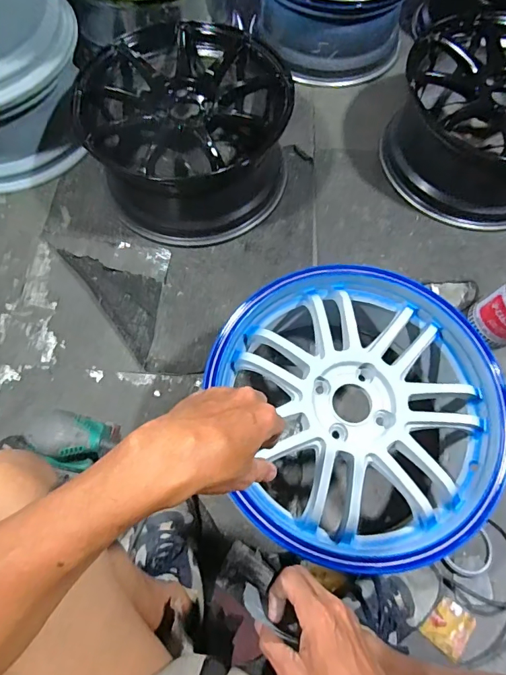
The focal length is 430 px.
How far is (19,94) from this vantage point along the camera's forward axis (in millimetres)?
886

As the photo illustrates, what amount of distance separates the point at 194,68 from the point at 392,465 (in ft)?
2.925

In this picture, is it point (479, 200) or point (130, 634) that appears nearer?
point (130, 634)

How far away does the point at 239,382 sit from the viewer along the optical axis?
82.1cm

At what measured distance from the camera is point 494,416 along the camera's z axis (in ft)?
1.998

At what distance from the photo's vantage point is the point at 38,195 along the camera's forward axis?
0.990 meters

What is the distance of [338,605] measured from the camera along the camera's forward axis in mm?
397

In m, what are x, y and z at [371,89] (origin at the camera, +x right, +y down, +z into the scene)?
(0.303, -0.635, 1.095)

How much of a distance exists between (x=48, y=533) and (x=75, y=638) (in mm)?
138

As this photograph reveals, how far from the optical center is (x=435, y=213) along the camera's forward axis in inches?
37.64

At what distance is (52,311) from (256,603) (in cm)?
68.9

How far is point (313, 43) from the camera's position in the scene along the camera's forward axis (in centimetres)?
105.4

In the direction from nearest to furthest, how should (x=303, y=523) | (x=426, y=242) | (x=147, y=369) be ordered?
1. (x=303, y=523)
2. (x=147, y=369)
3. (x=426, y=242)

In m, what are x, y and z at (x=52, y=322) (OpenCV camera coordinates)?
(-0.408, -0.031, 0.866)

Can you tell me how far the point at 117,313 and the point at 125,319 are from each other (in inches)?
0.90

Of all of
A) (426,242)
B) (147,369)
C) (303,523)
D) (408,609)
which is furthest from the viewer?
(426,242)

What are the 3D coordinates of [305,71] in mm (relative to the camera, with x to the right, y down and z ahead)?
(135, -682, 1093)

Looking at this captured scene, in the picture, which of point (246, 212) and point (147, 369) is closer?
point (147, 369)

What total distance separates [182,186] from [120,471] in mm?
752

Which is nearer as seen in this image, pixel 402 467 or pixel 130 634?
pixel 130 634

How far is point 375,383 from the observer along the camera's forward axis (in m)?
0.645

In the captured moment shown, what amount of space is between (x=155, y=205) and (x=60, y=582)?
794mm

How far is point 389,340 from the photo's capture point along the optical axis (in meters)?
0.651
